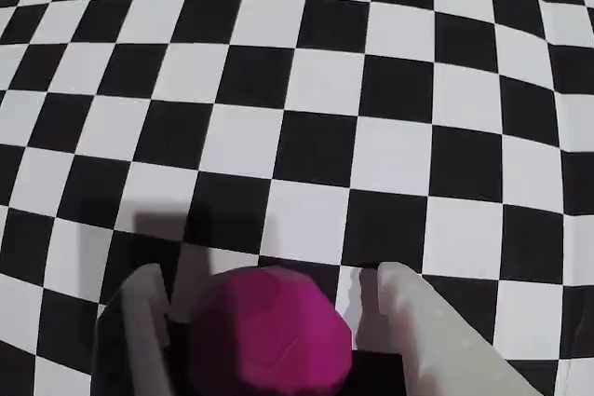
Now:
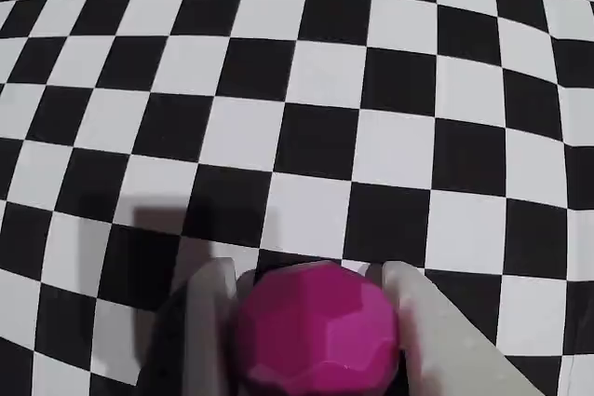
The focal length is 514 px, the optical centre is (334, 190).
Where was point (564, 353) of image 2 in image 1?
[561, 357]
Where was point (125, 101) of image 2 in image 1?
[125, 108]
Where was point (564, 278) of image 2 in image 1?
[560, 282]
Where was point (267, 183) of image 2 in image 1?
[266, 190]
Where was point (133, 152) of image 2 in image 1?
[134, 159]
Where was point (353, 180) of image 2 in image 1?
[351, 187]
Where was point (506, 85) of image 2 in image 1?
[503, 91]
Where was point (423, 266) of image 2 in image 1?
[420, 272]
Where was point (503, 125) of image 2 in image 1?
[499, 132]
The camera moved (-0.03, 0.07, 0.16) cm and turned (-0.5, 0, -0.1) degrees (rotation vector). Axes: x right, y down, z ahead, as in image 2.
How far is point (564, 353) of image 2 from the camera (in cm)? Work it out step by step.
In image 1: (561, 357)
Lens distortion: too large to triangulate
Depth ≈ 11.4 cm
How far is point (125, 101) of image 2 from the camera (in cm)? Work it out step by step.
In image 1: (125, 108)
Lens distortion: too large to triangulate
Depth ≈ 13.6 cm
